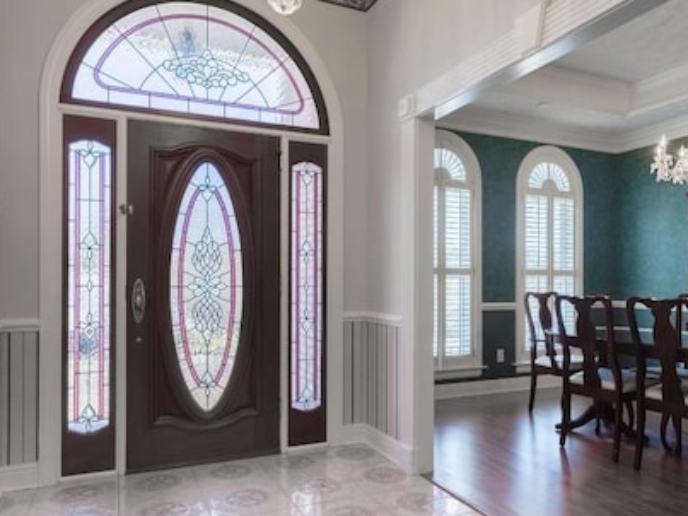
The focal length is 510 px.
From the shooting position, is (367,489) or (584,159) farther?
(584,159)

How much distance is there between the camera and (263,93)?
3.54m

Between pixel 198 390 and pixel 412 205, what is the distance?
1777mm

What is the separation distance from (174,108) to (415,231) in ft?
5.55

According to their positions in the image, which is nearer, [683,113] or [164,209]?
[164,209]

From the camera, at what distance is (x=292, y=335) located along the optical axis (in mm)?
3503

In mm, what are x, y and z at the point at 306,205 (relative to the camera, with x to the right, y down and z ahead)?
(-258, -356, 3590)

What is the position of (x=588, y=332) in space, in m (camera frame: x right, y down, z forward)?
(1.68, 0.52, 3.51)

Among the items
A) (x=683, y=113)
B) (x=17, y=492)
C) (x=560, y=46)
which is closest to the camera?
(x=560, y=46)

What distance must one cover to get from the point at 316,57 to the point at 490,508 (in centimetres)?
304

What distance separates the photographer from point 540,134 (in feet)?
18.7

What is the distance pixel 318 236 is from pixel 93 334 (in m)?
1.54

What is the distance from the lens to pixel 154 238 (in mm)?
3167

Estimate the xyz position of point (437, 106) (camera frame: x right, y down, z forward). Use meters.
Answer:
(0.55, -0.88, 3.04)

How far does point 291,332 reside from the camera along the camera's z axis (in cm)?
350

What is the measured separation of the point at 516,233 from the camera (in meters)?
5.59

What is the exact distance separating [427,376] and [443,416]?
143 cm

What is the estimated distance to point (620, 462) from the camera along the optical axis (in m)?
3.23

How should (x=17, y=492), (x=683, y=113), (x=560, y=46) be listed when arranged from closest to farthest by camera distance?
(x=560, y=46), (x=17, y=492), (x=683, y=113)

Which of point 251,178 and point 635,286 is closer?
point 251,178

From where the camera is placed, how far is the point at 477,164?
5.42 meters

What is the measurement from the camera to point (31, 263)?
9.56ft

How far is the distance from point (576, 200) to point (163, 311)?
480cm
